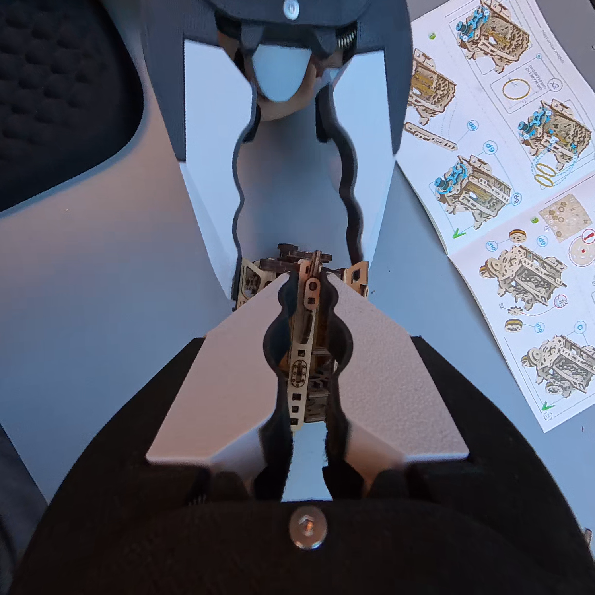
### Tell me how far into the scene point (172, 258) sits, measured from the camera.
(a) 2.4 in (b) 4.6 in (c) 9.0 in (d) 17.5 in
(c)

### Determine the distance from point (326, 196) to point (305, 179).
0.7 in

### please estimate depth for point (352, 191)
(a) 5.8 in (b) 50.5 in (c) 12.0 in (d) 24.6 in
(a)

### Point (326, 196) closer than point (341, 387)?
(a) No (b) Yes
(a)

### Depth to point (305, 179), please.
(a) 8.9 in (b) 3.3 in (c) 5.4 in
(a)

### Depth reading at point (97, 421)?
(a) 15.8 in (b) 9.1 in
(b)

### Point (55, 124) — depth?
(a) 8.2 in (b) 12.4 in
(a)

